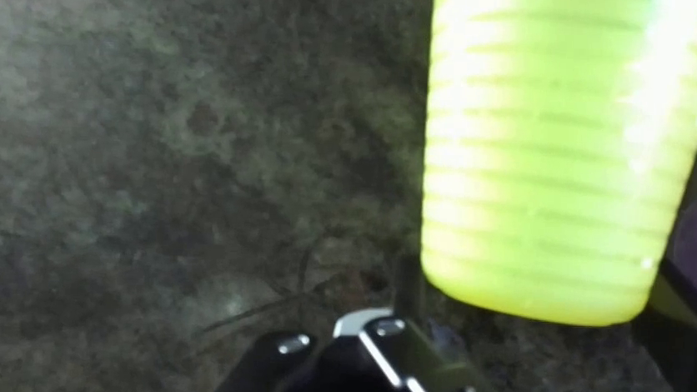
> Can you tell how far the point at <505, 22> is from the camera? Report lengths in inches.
4.8 inches.
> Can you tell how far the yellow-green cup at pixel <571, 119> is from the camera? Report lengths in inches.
4.7 inches.
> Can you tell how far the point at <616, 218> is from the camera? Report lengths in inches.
4.8 inches.
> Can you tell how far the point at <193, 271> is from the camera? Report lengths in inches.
7.7 inches.
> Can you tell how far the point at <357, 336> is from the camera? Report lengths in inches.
4.8 inches.
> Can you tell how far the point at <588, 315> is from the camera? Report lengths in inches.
5.2 inches.
